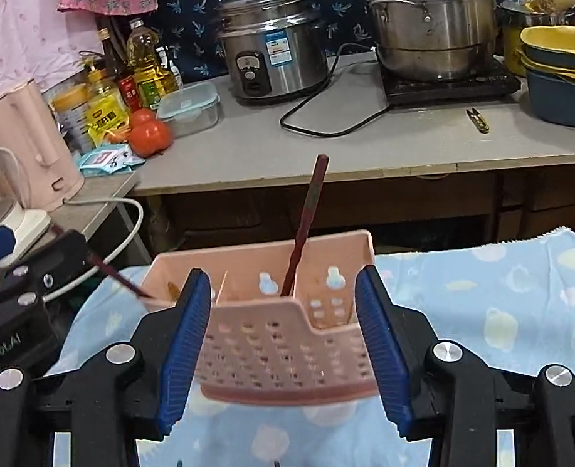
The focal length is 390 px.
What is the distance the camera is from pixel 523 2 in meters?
0.67

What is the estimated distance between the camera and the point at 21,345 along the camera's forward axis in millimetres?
102

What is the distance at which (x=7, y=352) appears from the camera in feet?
0.32

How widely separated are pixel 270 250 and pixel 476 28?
60.6 cm

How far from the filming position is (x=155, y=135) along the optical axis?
773 millimetres

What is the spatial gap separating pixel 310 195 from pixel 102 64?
1.01 m

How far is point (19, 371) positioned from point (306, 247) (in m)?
0.25

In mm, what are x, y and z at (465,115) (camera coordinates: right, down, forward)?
(335, -213, 648)

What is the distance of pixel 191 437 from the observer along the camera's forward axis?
333mm

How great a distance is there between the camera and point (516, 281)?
36.6 cm

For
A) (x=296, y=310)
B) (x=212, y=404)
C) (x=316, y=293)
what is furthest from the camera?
(x=212, y=404)

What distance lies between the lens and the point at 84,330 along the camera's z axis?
0.46 m

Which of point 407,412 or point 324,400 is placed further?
point 324,400

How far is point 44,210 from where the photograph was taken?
63.5 cm

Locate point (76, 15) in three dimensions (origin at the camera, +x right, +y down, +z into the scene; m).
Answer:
(-0.628, -0.619, 0.887)

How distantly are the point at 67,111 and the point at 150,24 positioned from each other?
1.561 ft

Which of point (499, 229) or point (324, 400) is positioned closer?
point (324, 400)

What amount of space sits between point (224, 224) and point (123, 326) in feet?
1.50

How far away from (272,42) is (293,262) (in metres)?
0.63

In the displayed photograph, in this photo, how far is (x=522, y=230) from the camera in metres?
0.74

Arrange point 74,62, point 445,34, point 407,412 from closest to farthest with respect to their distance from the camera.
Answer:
point 407,412 < point 445,34 < point 74,62

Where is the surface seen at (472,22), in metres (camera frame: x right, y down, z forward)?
(0.349, -0.380, 0.584)
